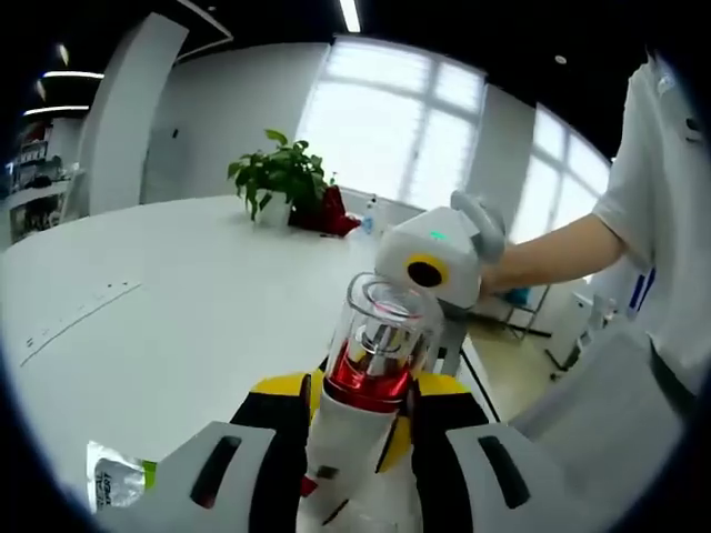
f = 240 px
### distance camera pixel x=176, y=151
2.07 m

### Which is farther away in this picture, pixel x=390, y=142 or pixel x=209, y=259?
pixel x=390, y=142

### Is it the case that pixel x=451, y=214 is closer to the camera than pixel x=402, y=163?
yep

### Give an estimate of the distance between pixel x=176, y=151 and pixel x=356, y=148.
2.36 m

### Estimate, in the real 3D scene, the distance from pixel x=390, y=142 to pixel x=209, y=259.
2.14 m

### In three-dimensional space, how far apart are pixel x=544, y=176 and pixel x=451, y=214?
2.92 m

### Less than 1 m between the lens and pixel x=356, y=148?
nope

